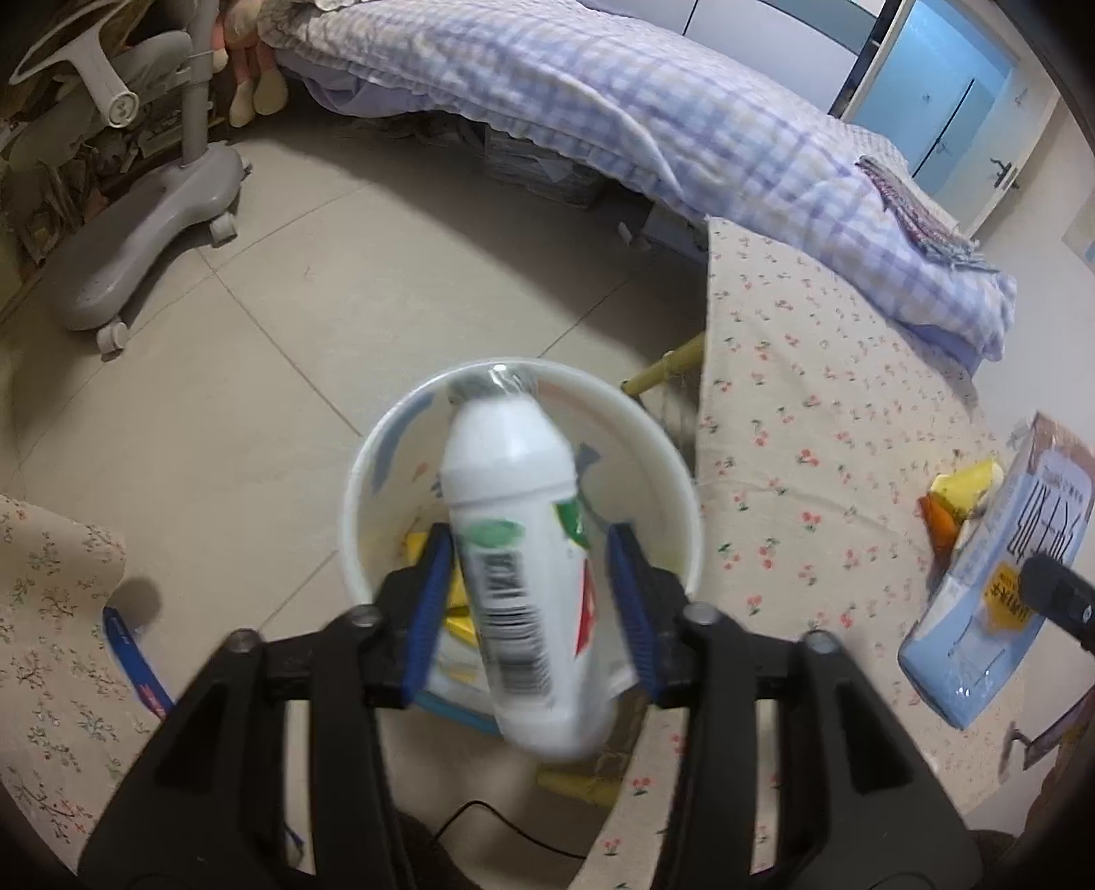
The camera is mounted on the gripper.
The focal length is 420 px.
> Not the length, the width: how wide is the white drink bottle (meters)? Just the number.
0.031
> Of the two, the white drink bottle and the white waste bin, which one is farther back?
white waste bin
